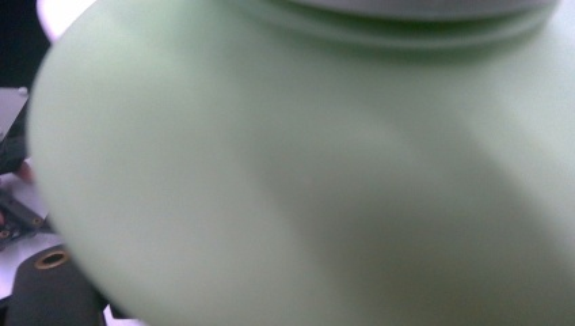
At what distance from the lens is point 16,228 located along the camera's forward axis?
235mm
